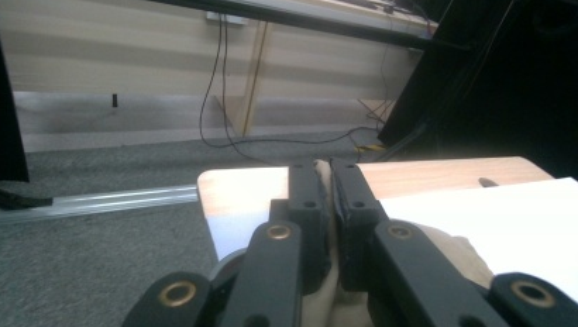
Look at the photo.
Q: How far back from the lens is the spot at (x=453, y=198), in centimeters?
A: Roughly 48.6 centimeters.
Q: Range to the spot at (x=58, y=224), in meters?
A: Estimated at 0.970 meters.
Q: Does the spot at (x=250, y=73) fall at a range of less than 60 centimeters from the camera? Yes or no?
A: no
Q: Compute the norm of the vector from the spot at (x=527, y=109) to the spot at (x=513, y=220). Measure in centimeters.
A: It's about 106.8 centimeters.
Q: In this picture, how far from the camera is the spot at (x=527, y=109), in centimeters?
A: Its depth is about 126.8 centimeters.
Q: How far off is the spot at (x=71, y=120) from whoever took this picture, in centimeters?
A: Its depth is about 136.1 centimeters.
